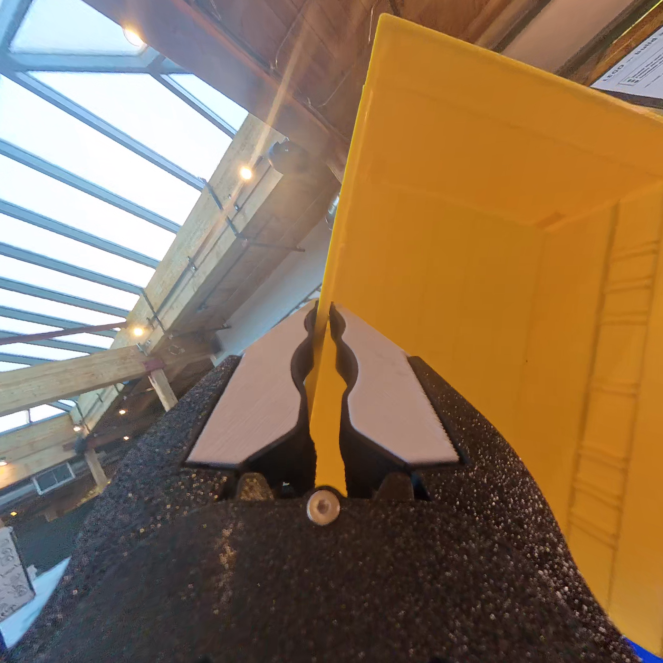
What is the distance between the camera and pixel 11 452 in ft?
16.239

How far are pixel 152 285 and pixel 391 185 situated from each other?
5.435 meters

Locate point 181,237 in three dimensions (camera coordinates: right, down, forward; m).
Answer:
(-2.205, -1.391, 4.097)

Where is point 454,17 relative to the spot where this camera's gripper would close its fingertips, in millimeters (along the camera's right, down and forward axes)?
(1124, -2856, 2386)

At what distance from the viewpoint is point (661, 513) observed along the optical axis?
6.12 inches

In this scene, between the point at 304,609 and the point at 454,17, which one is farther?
the point at 454,17

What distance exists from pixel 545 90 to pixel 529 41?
13.858 ft

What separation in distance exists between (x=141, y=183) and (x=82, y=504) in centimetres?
553.7

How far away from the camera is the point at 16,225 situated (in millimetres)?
3691

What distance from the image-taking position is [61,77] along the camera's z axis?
2.741 meters

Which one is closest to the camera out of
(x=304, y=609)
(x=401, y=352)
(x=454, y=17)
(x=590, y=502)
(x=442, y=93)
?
(x=304, y=609)

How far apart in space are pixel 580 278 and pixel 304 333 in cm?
22.9

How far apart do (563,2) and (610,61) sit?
83.7cm

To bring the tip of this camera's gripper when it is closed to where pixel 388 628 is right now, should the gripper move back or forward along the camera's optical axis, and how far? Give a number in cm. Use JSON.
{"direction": "back", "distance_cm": 11.4}

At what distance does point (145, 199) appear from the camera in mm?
3911

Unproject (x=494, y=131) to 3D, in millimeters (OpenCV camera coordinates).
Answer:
(101, -124, 172)

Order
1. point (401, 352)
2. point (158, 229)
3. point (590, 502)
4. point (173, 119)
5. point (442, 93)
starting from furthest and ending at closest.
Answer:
point (158, 229) → point (173, 119) → point (590, 502) → point (442, 93) → point (401, 352)

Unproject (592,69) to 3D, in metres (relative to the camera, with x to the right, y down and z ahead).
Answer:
(2.857, -2.868, 3.046)

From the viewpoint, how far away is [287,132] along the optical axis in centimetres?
227.2

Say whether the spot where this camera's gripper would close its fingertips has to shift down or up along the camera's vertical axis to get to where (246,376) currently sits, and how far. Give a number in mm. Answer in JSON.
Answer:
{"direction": "down", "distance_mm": 29}

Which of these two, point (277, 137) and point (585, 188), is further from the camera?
point (277, 137)

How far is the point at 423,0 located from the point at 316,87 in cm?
105.0

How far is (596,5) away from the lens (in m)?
2.596

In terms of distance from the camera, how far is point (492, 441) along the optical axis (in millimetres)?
69

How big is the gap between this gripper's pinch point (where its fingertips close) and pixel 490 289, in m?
0.156

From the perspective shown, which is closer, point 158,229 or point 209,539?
point 209,539

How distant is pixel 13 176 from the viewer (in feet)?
10.705
